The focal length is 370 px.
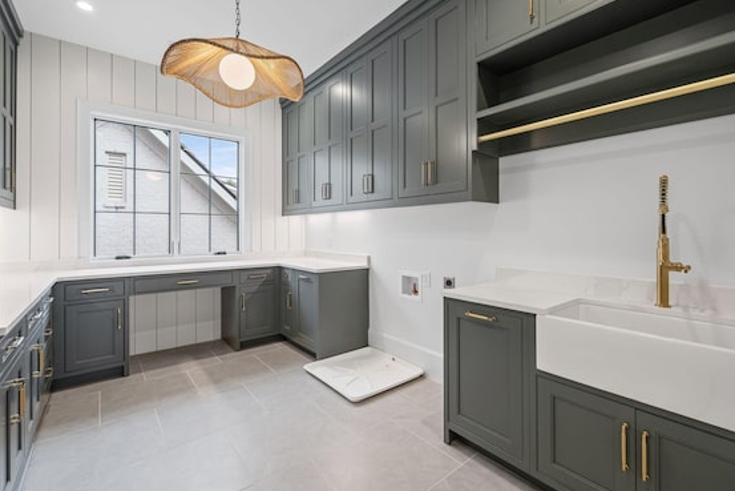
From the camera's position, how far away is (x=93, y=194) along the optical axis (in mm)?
3720

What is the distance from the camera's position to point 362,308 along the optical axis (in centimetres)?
379

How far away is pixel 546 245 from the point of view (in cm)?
230

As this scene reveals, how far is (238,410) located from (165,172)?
8.94ft

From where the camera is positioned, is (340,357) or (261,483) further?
(340,357)

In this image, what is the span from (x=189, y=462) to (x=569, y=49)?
3.16m

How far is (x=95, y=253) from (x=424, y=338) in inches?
129

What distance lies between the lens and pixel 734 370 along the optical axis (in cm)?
110

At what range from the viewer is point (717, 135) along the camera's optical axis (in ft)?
5.31

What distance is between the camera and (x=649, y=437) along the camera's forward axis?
132cm

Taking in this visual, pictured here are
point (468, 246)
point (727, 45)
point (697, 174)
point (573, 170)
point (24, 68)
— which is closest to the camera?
point (727, 45)

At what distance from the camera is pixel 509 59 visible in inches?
86.5

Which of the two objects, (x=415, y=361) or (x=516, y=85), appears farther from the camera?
(x=415, y=361)

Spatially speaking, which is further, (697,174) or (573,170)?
(573,170)

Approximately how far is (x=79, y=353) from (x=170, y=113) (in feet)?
8.00

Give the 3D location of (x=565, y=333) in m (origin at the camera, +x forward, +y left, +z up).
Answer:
(1.54, -0.85, -0.37)

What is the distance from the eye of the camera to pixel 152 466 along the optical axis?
206 centimetres

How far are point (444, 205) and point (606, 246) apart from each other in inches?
49.2

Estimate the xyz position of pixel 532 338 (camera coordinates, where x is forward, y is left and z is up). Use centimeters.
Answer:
(168, -77, -43)

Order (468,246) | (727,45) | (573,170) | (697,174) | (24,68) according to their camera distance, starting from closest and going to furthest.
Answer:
(727,45) → (697,174) → (573,170) → (468,246) → (24,68)

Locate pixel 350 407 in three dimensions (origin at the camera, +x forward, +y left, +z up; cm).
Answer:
(263, 11, -113)

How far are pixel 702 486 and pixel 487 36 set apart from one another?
7.67ft

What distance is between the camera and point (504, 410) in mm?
1829
